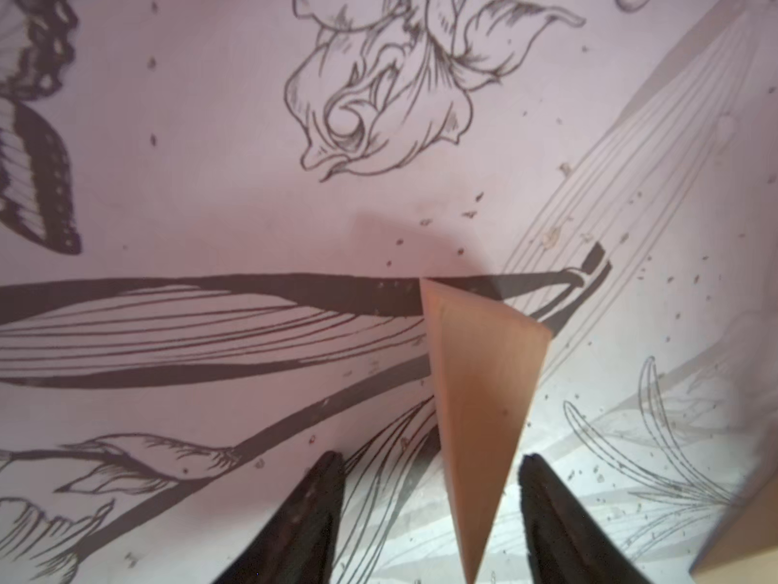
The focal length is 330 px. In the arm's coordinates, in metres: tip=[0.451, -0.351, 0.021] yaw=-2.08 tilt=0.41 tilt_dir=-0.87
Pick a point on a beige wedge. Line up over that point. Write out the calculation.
Beige wedge: at (480, 404)
Where the gripper would land: (434, 471)
Offset right in the picture ~ 0.007 m
Offset up in the picture ~ 0.029 m
Picture right, in the arm's axes = (cos(yaw), sin(yaw)) = (cos(-2.08), sin(-2.08)) = (-0.487, -0.873)
Picture up, in the arm's axes = (-sin(yaw), cos(yaw)) = (0.873, -0.487)
Move = offset right * picture right + offset up * picture up = 0.007 * (-0.487, -0.873) + 0.029 * (0.873, -0.487) = (0.022, -0.020) m
Goal = tip + move = (0.451, -0.351) + (0.022, -0.020) = (0.473, -0.371) m
Length of the move = sqrt(0.022**2 + (-0.020)**2) = 0.030 m
Lined up already (within 0.02 m)? 0.030 >= 0.02, so no
